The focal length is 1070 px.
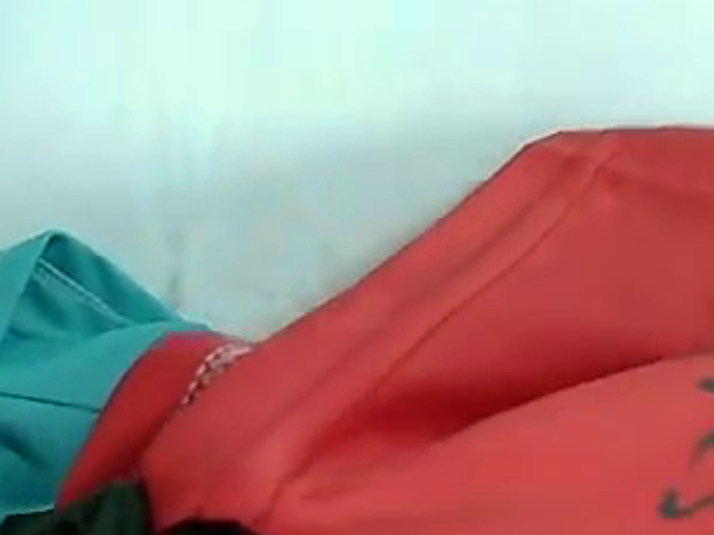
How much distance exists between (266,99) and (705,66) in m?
0.10

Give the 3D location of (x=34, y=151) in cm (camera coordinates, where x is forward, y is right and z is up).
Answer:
(26.2, -8.0, 3.0)

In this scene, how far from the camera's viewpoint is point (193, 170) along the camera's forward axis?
0.26m

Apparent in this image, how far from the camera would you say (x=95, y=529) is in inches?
4.63

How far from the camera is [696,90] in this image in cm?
27.4

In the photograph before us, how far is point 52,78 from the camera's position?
0.26m

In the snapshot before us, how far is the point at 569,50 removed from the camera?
273mm

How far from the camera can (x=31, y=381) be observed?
0.720 feet

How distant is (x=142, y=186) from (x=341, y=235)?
0.05 metres

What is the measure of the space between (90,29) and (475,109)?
0.10 meters

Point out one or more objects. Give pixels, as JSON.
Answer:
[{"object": "red shirt", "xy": [560, 414]}]

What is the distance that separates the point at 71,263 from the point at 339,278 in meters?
0.07

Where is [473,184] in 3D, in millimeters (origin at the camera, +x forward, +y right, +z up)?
(268, 27, 20)

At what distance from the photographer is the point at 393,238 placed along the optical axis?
266mm

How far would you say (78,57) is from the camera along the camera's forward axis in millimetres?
265
